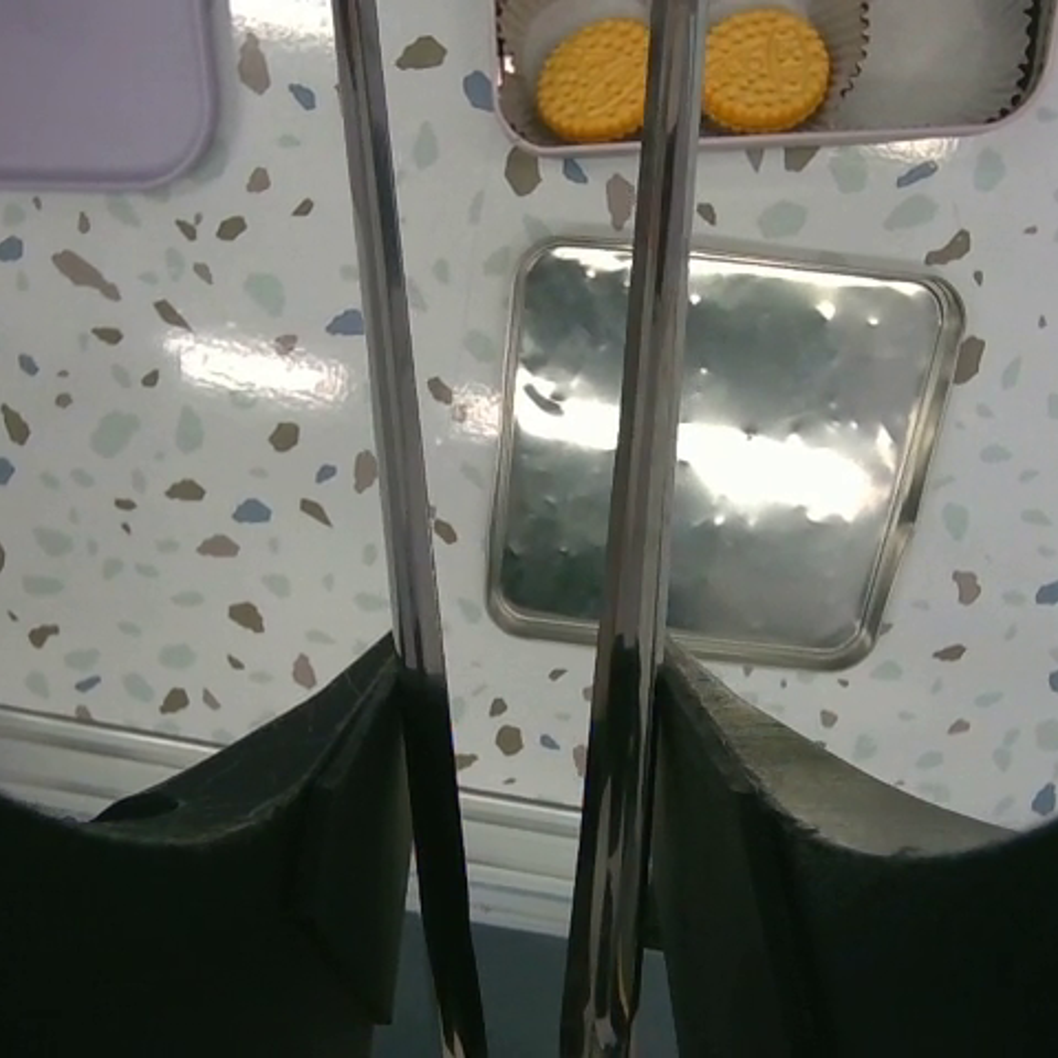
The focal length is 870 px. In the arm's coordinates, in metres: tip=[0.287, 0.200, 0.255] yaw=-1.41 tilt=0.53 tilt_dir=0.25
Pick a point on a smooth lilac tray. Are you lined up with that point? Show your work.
Smooth lilac tray: pixel (27, 93)
Spot straight below the gripper: (564, 394)
Offset right in the picture ≈ -0.215 m
Offset up in the picture ≈ 0.120 m
Picture right, in the arm's axes = (cos(yaw), sin(yaw)) = (cos(-1.41), sin(-1.41)) = (0.160, -0.987)
Picture up, in the arm's axes = (-sin(yaw), cos(yaw)) = (0.987, 0.160)
Move = offset right × picture right + offset up × picture up = -0.215 × (0.160, -0.987) + 0.120 × (0.987, 0.160) = (0.084, 0.231) m
Target = tip + move = (0.287, 0.200) + (0.084, 0.231) = (0.371, 0.431) m
Distance to move = √(0.084² + 0.231²) = 0.246 m
Lined up (within 0.02 m)? 0.246 ≥ 0.02, so no
